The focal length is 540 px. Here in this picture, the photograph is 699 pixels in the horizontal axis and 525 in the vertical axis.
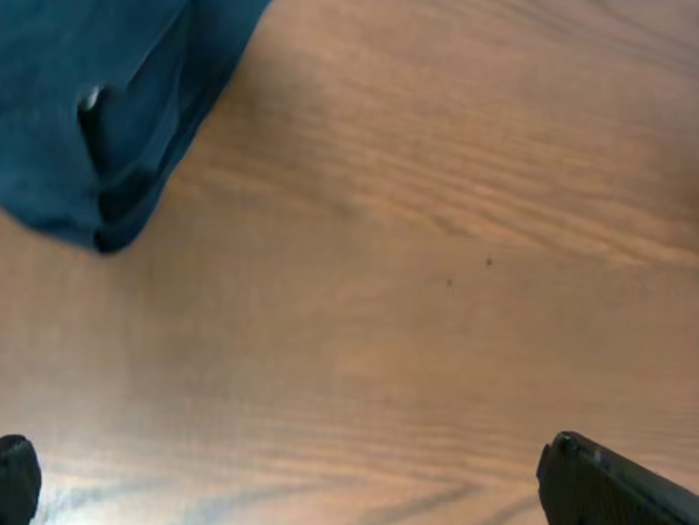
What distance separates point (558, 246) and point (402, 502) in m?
0.237

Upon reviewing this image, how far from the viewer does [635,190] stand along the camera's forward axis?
0.495 metres

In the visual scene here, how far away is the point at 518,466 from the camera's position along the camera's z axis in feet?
1.322

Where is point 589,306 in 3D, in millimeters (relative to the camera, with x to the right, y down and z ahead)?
(192, 36, 453)

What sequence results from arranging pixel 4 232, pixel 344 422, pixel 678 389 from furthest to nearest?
pixel 678 389, pixel 344 422, pixel 4 232

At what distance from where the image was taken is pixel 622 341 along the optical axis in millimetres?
459

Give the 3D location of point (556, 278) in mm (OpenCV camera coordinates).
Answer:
(164, 13, 446)

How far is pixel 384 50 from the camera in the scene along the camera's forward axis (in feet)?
1.387

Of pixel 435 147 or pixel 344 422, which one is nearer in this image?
pixel 344 422

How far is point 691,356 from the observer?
1.593 ft

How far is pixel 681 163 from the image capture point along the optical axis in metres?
0.522

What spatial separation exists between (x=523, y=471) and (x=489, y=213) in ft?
0.640

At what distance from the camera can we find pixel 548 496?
9.8 cm

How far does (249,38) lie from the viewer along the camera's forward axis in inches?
14.93

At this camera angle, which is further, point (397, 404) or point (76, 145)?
point (397, 404)

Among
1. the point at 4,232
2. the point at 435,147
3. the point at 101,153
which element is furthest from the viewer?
the point at 435,147

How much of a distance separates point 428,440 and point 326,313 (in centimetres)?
11.5

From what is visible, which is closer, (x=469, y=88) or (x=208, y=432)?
(x=208, y=432)

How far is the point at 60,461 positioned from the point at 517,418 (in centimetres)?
31.5

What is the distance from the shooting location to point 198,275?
1.113 feet

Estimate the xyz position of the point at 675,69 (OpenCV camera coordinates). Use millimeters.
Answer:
(306, -182, 542)

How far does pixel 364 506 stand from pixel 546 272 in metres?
0.230

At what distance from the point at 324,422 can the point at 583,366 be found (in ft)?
0.718
